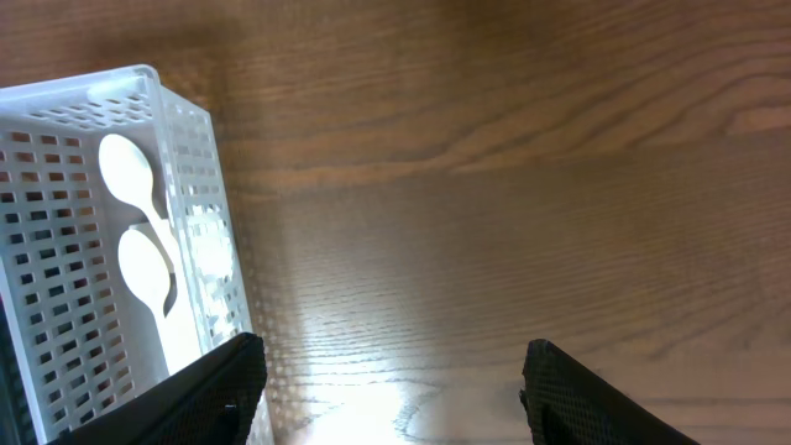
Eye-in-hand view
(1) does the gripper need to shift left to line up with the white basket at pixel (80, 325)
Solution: yes
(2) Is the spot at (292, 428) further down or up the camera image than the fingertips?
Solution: In the camera image, the spot at (292, 428) appears further down.
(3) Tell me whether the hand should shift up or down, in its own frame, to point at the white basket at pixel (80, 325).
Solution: For pointing at the white basket at pixel (80, 325), the required vertical shift in the gripper's frame is down.
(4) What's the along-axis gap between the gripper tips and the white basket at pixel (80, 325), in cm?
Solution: I'd say 16.2 centimetres.
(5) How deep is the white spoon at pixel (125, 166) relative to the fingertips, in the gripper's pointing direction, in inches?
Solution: Roughly 9.2 inches ahead of the tips.
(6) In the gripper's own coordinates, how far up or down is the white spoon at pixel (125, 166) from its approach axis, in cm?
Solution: The TCP, moving up or down in the end effector's frame to center on the white spoon at pixel (125, 166), needs to go 2.1 centimetres down.
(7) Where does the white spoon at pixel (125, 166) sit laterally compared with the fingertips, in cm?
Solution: 21.4 centimetres left to line up with the white spoon at pixel (125, 166).
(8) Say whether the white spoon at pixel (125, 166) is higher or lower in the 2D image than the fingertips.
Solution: In the 2D image, the white spoon at pixel (125, 166) appears higher than the fingertips.
